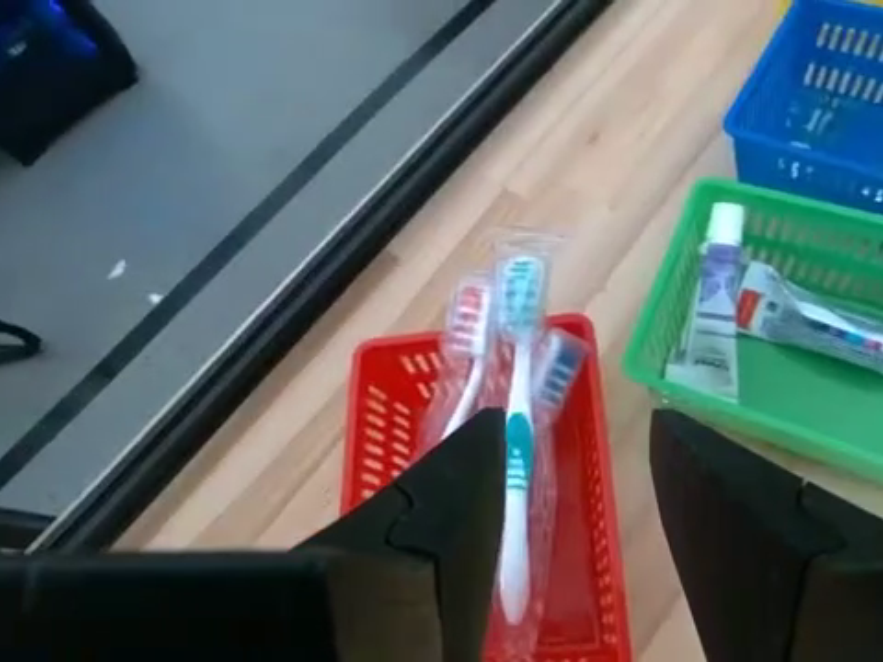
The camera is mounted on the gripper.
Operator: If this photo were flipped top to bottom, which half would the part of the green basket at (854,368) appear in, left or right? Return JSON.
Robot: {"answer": "right"}
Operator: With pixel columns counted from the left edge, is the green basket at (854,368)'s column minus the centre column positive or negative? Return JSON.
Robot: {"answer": "positive"}
